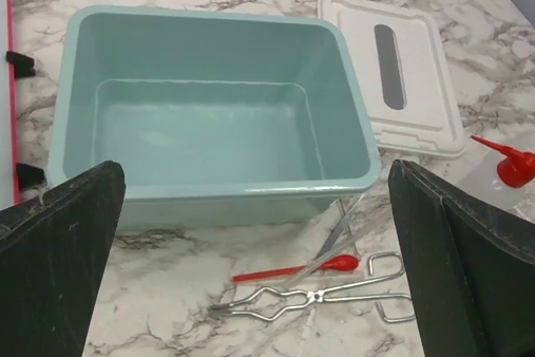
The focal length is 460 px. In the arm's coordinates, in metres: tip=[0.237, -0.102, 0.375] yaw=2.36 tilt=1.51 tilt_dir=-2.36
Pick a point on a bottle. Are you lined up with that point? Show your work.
Bottle: pixel (495, 182)
Where the gripper would land, going straight down: (184, 355)
Offset right in the image ≈ 0.315 m
Offset up in the image ≈ 0.165 m
Image right, in the arm's axes = (cos(yaw), sin(yaw)) = (cos(2.36), sin(2.36)) = (-0.710, 0.704)
Image up, in the arm's axes = (-sin(yaw), cos(yaw)) = (-0.704, -0.710)
Move = offset right × image right + offset up × image up = 0.315 × (-0.710, 0.704) + 0.165 × (-0.704, -0.710) = (-0.340, 0.105) m
Goal = tip + move = (0.237, -0.102) + (-0.340, 0.105) = (-0.103, 0.003) m
Length of the move = √((-0.340)² + 0.105²) = 0.356 m
Lined up (within 0.02 m)? 0.356 ≥ 0.02, so no
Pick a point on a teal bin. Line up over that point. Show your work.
Teal bin: pixel (209, 97)
Where the gripper would land, going straight down: (184, 355)
Offset right in the image ≈ -0.003 m
Offset up in the image ≈ 0.293 m
Image right, in the arm's axes = (cos(yaw), sin(yaw)) = (cos(2.36), sin(2.36)) = (-0.710, 0.704)
Image up, in the arm's axes = (-sin(yaw), cos(yaw)) = (-0.704, -0.710)
Move = offset right × image right + offset up × image up = -0.003 × (-0.710, 0.704) + 0.293 × (-0.704, -0.710) = (-0.204, -0.210) m
Goal = tip + move = (0.237, -0.102) + (-0.204, -0.210) = (0.033, -0.312) m
Length of the move = √((-0.204)² + (-0.210)²) = 0.293 m
Lined up before the move (within 0.02 m)? 0.293 ≥ 0.02, so no
